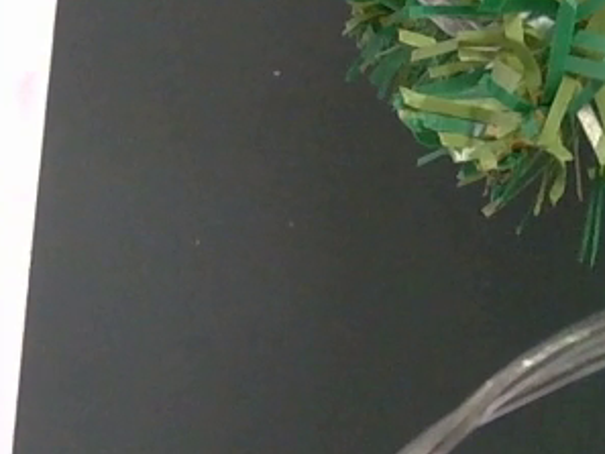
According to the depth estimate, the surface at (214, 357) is 45.2 centimeters from the camera.
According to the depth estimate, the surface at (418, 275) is 37.3 centimeters from the camera.
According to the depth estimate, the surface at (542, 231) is 33.7 centimeters from the camera.
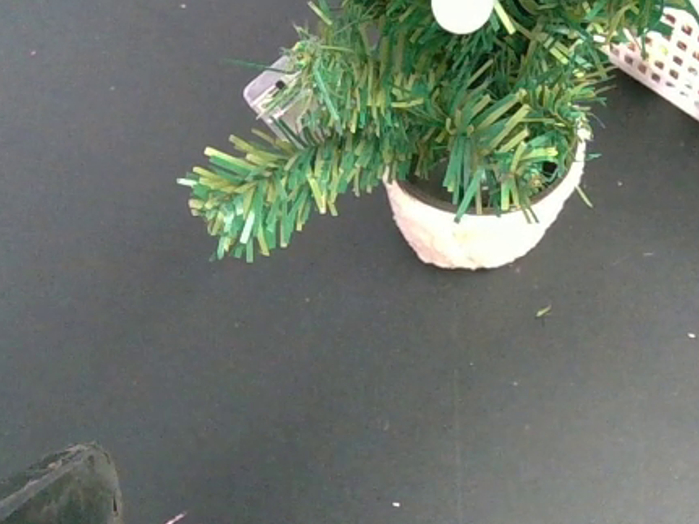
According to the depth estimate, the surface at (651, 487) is 28.1 centimeters from the camera.
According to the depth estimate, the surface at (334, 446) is 30.7 centimeters from the camera.
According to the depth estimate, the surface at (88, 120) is 42.6 centimeters from the camera.
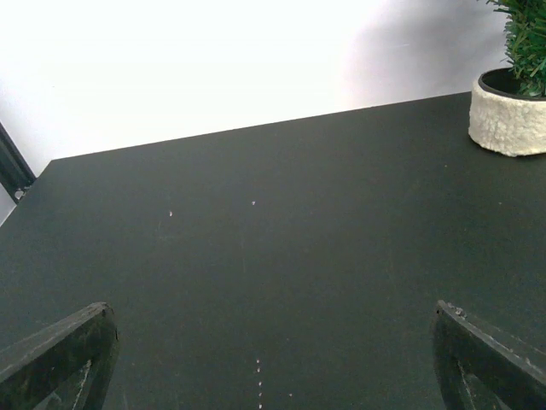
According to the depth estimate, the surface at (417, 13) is 44.0 centimeters from the camera.
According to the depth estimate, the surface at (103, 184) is 41.1 centimeters from the camera.
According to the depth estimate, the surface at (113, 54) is 41.4 centimeters from the camera.
